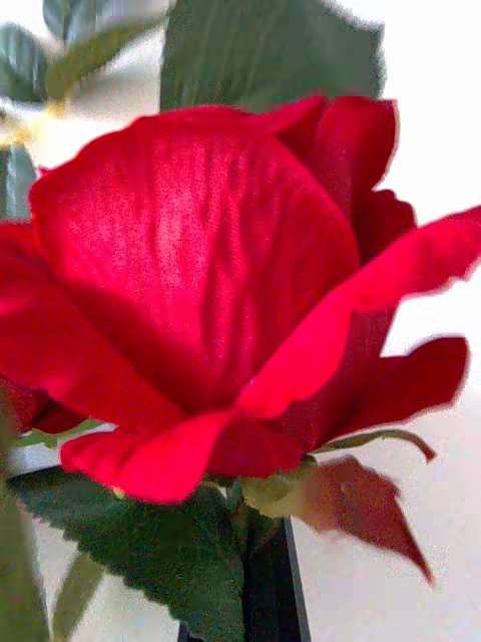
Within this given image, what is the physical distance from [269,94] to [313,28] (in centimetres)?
3.4

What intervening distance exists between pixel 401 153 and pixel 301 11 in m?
0.07

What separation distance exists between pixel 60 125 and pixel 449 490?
22.4 cm

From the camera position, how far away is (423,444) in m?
0.15

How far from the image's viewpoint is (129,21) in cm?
17.8

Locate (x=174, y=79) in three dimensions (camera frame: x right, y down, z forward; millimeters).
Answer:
(-23, -92, 147)

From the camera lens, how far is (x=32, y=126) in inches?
7.09

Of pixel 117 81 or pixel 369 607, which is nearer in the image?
pixel 369 607

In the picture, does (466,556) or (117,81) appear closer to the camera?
(466,556)

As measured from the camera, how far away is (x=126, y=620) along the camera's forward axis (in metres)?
0.15

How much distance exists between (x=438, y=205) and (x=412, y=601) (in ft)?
0.50

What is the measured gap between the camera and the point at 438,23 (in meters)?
0.17

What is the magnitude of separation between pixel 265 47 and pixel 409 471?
170 millimetres

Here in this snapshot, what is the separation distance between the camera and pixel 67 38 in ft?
0.59

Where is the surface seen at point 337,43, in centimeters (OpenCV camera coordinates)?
(4.2, -11.6, 16.2)

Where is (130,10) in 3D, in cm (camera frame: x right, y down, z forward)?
(-4.8, -14.2, 17.7)

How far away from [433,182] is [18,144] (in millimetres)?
181

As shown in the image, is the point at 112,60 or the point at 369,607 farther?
the point at 112,60

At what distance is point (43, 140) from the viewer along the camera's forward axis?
0.587 ft

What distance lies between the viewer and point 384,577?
14.3 cm

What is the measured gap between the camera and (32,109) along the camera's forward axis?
0.18 metres
